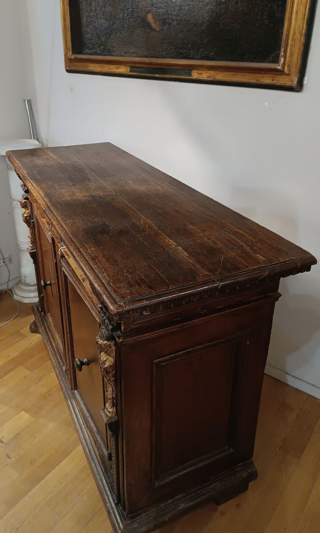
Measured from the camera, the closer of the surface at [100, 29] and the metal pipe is the surface at [100, 29].
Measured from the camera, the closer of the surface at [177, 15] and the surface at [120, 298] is the surface at [120, 298].
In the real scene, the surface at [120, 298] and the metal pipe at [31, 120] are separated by 2.2m, point to point.
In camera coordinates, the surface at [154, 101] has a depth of 2.7m.
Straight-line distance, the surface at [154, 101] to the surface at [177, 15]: 0.4m.
